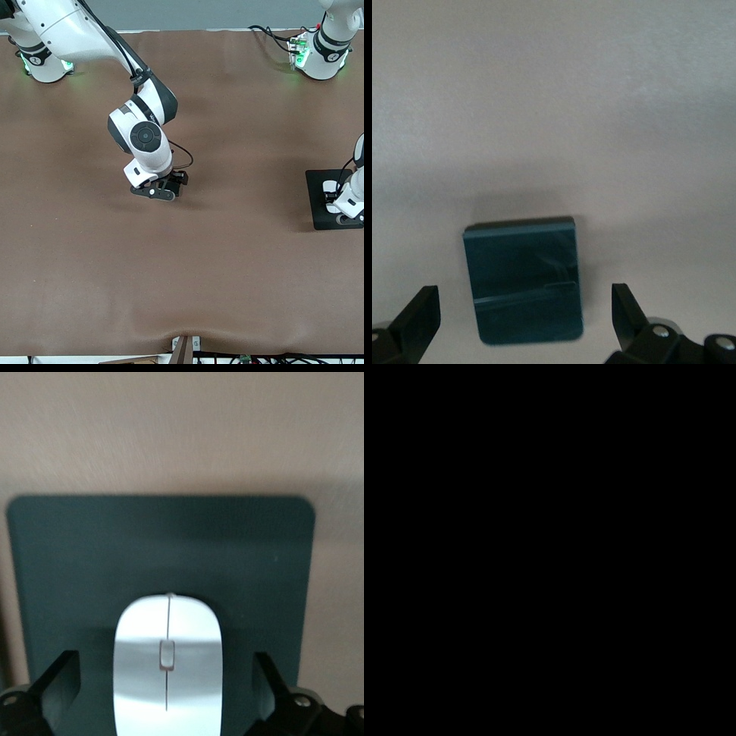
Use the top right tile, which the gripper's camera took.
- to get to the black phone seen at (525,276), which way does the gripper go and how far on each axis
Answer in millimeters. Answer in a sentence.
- The three-part move needed to put the fingertips on the black phone seen at (525,276) is 2 millimetres to the left, 0 millimetres up and 17 millimetres forward.
